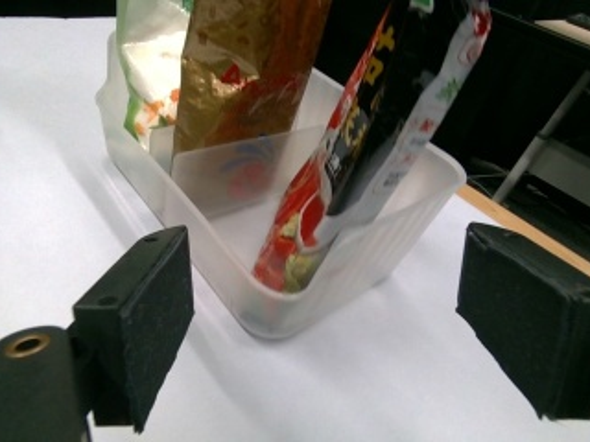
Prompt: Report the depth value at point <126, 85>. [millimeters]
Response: 284 mm.

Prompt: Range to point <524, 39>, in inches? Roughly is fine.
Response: 36 in.

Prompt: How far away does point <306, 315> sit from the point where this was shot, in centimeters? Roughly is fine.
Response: 22 cm.

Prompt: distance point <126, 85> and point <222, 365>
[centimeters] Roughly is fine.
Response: 21 cm.

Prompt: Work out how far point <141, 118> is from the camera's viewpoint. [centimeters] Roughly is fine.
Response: 29 cm.

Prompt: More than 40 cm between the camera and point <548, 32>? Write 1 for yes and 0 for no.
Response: 1

